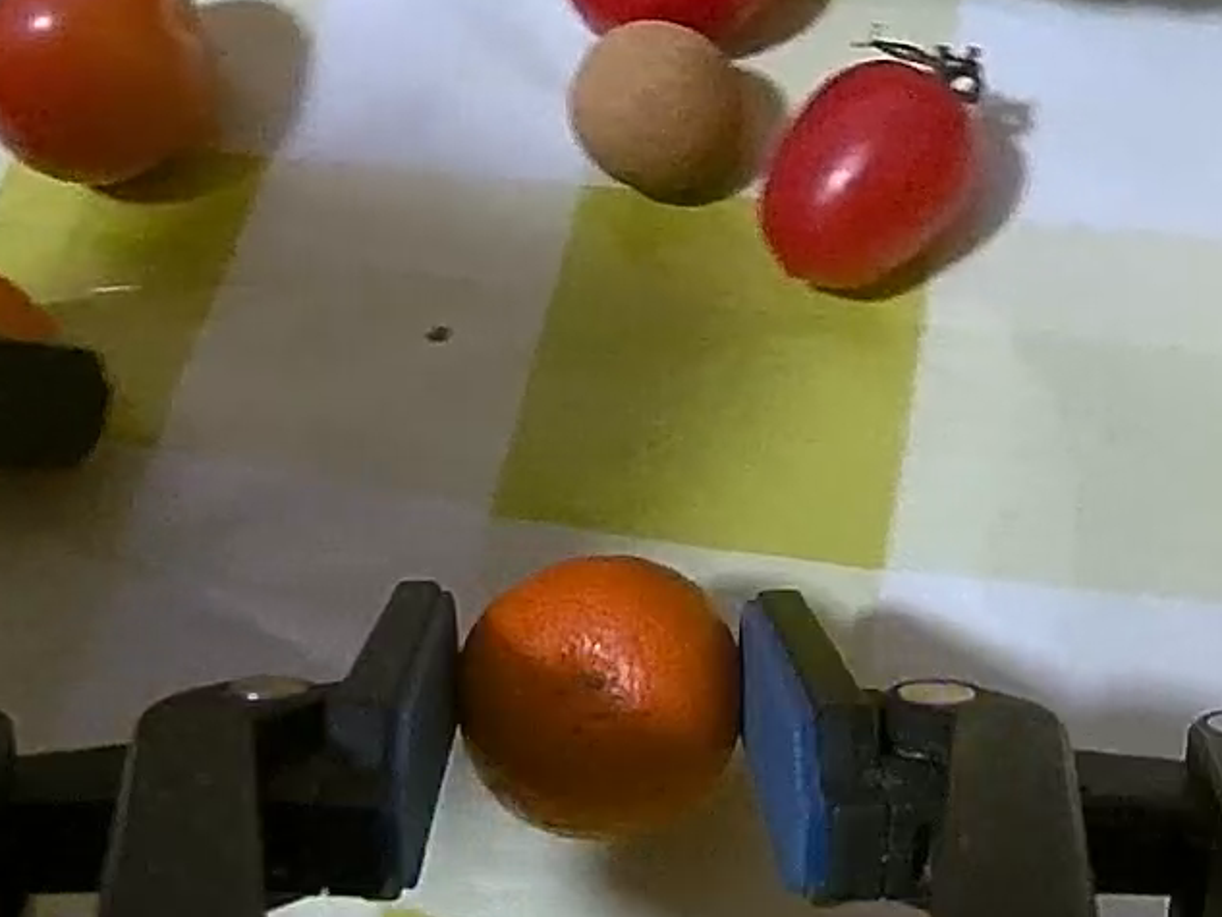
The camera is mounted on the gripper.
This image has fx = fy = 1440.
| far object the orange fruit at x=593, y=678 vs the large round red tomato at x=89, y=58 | large round red tomato |
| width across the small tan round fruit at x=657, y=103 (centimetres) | 3 |
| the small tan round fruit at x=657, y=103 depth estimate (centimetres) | 21 |
